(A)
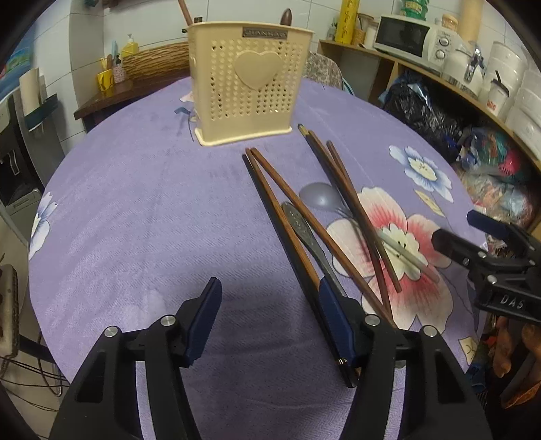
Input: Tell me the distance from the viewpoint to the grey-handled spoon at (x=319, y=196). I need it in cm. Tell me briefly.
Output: The camera is 20.1 cm from the grey-handled spoon at (x=319, y=196).
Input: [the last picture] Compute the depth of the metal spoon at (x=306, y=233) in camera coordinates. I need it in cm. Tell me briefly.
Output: About 16.8 cm.
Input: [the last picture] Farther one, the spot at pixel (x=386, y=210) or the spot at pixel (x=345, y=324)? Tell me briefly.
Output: It would be the spot at pixel (x=386, y=210).
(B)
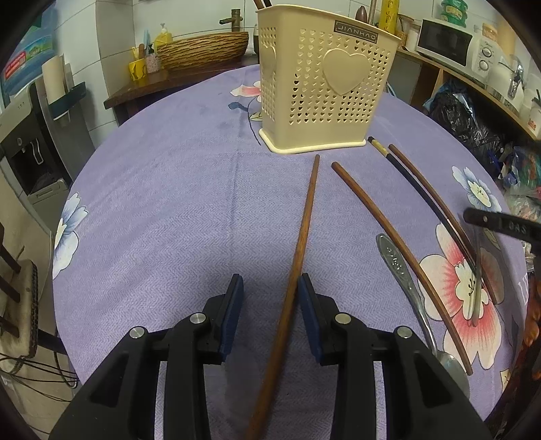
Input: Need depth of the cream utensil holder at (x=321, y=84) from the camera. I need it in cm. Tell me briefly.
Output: Close to 16.1 cm.
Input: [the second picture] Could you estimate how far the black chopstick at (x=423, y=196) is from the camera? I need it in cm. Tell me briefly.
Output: Looks like 18.9 cm.
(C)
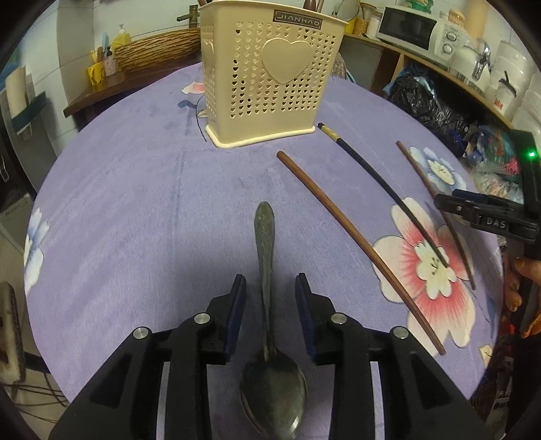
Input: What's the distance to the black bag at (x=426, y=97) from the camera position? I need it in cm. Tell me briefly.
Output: Close to 49.6 cm.
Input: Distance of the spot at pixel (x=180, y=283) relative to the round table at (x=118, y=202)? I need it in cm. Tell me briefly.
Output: That's roughly 10.4 cm.
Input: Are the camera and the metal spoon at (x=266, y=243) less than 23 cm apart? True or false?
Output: True
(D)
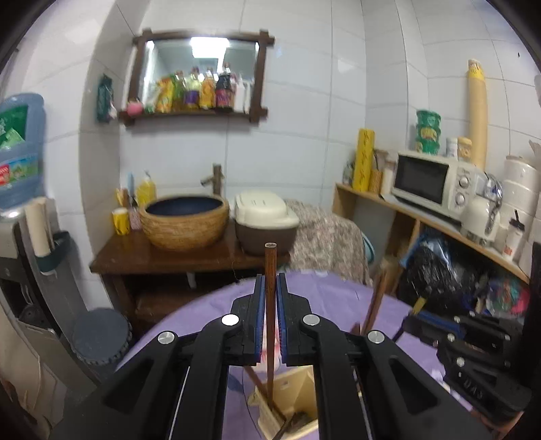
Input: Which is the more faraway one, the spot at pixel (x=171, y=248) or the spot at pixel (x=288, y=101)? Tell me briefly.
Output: The spot at pixel (x=288, y=101), it's more distant.
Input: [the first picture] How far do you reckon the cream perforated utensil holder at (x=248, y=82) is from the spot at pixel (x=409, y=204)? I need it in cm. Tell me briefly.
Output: Best guess: 23.8 cm.
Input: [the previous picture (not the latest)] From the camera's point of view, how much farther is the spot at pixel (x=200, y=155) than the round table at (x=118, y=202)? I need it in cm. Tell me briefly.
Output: Estimated 4.6 cm.
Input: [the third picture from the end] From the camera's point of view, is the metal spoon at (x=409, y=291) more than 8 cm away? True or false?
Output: True
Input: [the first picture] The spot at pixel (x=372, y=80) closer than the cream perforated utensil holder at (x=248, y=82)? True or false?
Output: False
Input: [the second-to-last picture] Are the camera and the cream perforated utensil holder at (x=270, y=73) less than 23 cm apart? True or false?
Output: True
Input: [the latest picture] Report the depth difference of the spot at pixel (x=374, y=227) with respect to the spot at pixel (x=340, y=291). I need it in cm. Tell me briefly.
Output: The spot at pixel (x=374, y=227) is 65.3 cm farther back.
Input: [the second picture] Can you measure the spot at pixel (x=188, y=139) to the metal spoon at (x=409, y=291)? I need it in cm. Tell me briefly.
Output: Close to 27.7 cm.
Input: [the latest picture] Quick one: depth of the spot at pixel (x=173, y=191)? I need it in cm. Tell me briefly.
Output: Close to 100.9 cm.
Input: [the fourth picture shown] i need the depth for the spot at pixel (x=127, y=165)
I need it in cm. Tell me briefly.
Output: It's 87.8 cm away.
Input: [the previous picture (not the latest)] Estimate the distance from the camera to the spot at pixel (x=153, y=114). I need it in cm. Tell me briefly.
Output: It's roughly 25.4 cm from the lens.
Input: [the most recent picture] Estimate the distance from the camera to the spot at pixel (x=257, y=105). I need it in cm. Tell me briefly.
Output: Close to 96.3 cm.
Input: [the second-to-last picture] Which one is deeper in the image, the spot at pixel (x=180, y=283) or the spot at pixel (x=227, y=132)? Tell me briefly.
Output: The farther one is the spot at pixel (x=227, y=132).
